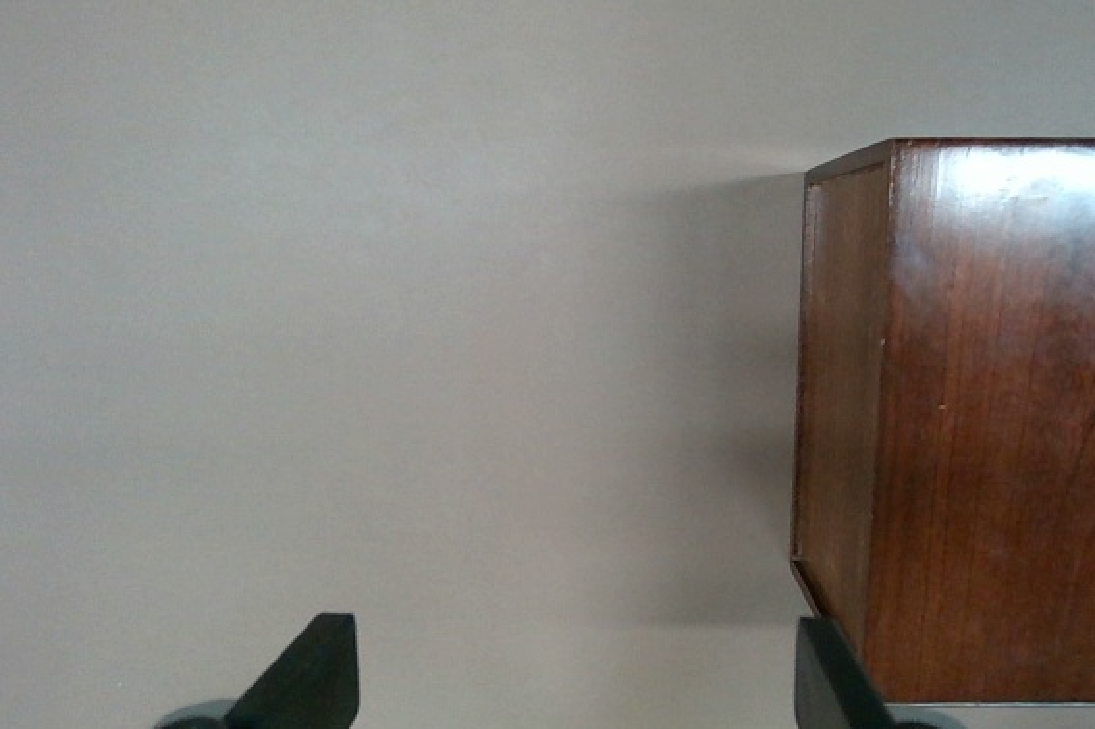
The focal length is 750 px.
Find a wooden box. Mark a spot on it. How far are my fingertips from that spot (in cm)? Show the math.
Where the fingertips would meet: at (576, 657), depth: about 16.4 cm
Wooden box: at (1041, 425), depth: about 43.4 cm
Forward = object depth - fingertip depth = 43.4 - 16.4 = 27.0 cm
Right of the fingertips: about 25.5 cm
Down from the fingertips: about -3.3 cm
Total distance = sqrt(forward^2 + right^2 + down^2) = sqrt(27.0^2 + 25.5^2 + (-3.3)^2) = 37.3 cm
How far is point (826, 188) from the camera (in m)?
0.558
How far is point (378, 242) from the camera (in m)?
0.632
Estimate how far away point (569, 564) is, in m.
0.678
